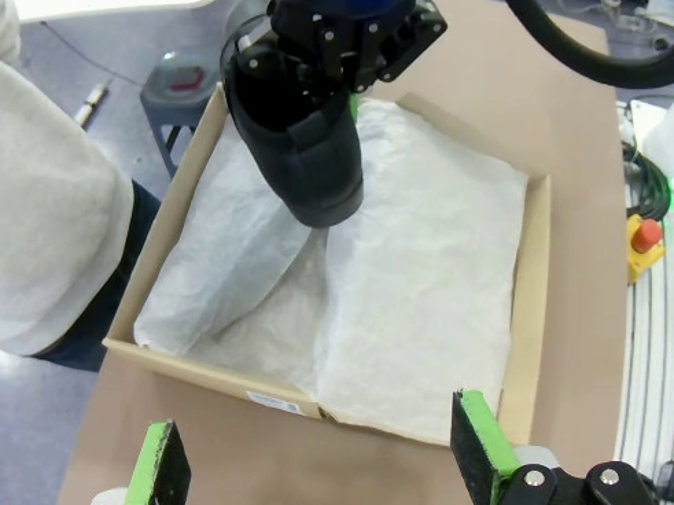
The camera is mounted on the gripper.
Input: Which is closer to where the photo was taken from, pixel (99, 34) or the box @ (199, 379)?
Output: the box @ (199, 379)
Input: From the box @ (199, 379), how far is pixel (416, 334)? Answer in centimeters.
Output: about 20.8cm
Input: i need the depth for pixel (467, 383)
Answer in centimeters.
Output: about 48.1cm
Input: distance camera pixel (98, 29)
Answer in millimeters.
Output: about 2219mm
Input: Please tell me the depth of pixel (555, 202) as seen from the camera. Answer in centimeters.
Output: about 60.6cm
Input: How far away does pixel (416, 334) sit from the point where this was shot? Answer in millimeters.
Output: about 460mm
